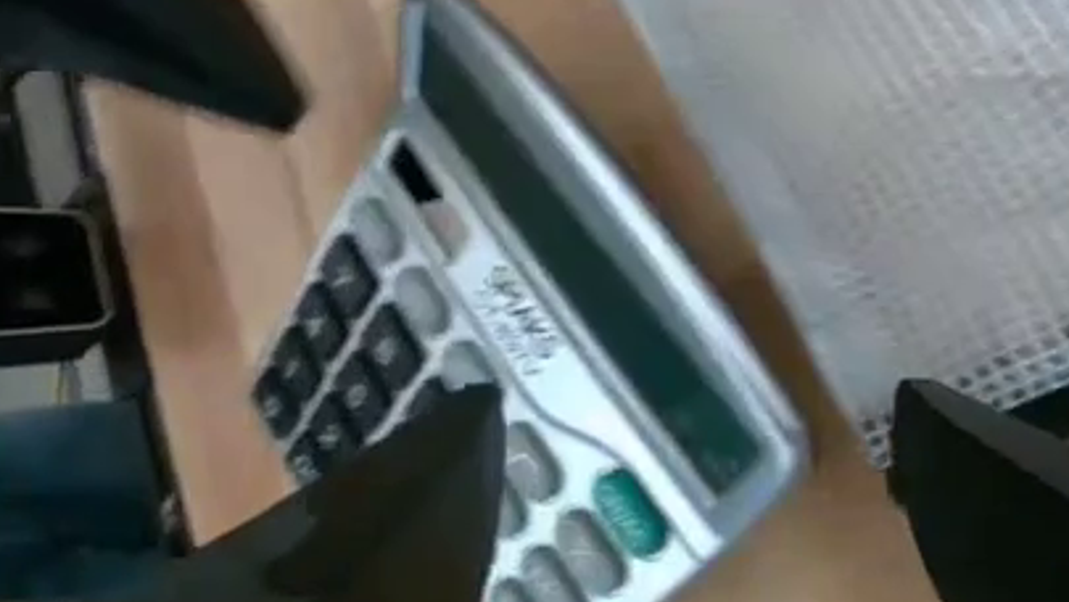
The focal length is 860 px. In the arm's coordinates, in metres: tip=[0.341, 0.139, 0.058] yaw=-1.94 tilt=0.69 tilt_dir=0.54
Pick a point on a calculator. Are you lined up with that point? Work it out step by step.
Calculator: at (502, 273)
Going straight down, the gripper lands at: (866, 384)
Error right in the picture ~ -0.060 m
Error up in the picture ~ 0.021 m
Picture right, in the arm's axes = (cos(yaw), sin(yaw)) = (cos(-1.94), sin(-1.94)) = (-0.361, -0.933)
Picture up, in the arm's axes = (-sin(yaw), cos(yaw)) = (0.933, -0.361)
Move = error right * picture right + error up * picture up = -0.060 * (-0.361, -0.933) + 0.021 * (0.933, -0.361) = (0.041, 0.048) m
New position = tip + move = (0.341, 0.139) + (0.041, 0.048) = (0.382, 0.187) m
Length of the move = sqrt(0.041**2 + 0.048**2) = 0.063 m
Lined up (within 0.02 m)? 0.063 >= 0.02, so no
